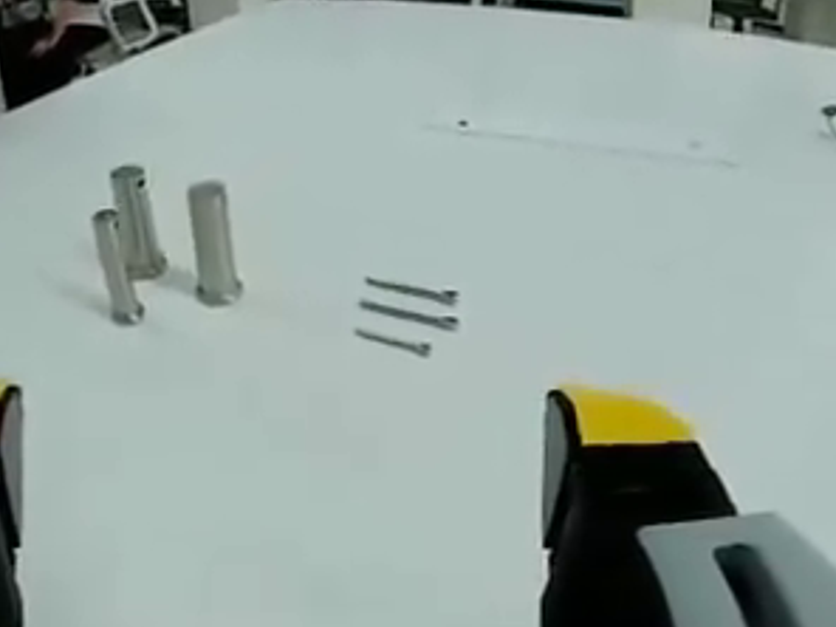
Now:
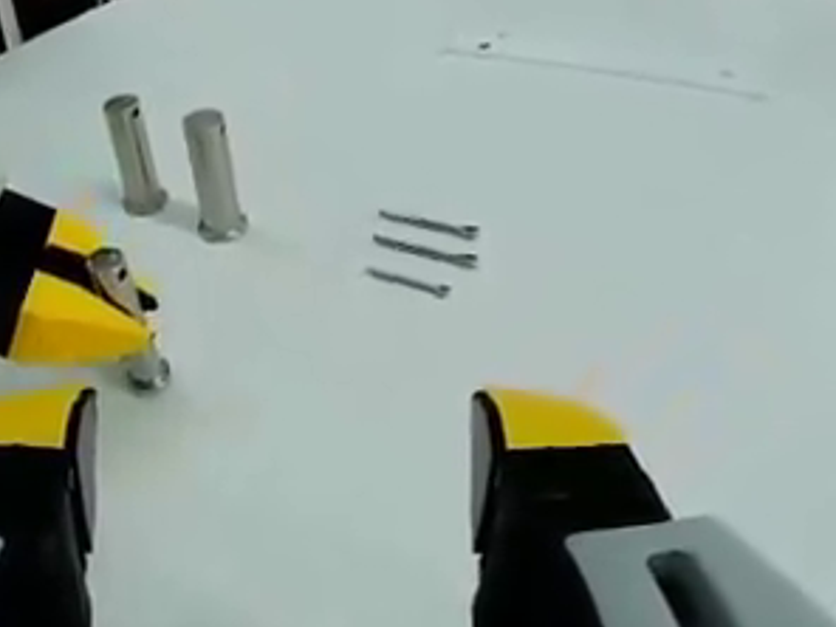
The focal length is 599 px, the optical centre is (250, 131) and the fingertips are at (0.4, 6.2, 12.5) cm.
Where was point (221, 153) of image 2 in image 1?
[221, 223]
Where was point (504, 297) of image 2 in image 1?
[483, 354]
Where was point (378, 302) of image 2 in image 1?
[365, 361]
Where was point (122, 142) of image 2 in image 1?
[127, 211]
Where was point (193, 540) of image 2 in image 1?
[198, 580]
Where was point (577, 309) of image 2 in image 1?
[551, 363]
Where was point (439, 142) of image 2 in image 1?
[421, 214]
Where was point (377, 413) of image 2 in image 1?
[367, 461]
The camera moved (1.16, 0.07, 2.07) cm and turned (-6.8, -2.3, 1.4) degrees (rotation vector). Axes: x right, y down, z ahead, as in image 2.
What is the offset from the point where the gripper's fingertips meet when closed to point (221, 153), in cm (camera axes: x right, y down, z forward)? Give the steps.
Same point in image 1: (221, 223)
Lens distortion: small
Corrected for the turn = (221, 223) rotated by (6.8, 2.3, -1.4) degrees = (247, 152)
Shift in x = 247 − 221 = 26 px
Pixels from centre = 247 − 250 = -3 px
Depth = (focal length × move right − pixels from centre × move ahead) / shift = (599 × 1.16 − (-3) × 2.07) / 26 = (694.84 − (-6.21)) / 26 = 701.05 / 26 = 27.0 cm
Right of the camera = (x − centre x) × depth / focal length = (221 − 250) × 27.0 / 599 = -1.3 cm
Down from the camera = (y − centre y) × depth / focal length = (153 − 131) × 27.0 / 599 = 1.0 cm
Offset = (right, down, depth) − fingertips = (-1.3, 1.0, 27.0) − (0.4, 6.2, 12.5) = (-1.7, -5.2, 14.5) cm
Is that point where the fingertips would close? no
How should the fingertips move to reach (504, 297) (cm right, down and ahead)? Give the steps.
Same point in image 1: (483, 354)
Lens distortion: too large to triangulate
Estimated depth ≈ 23.3 cm
Right of the camera ≈ 10.9 cm
Down from the camera ≈ 7.2 cm
Offset = (right, down, depth) − fingertips = (10.9, 7.2, 23.3) − (0.4, 6.2, 12.5) = (10.5, 1.0, 10.8) cm
Is that point where the fingertips would close? no
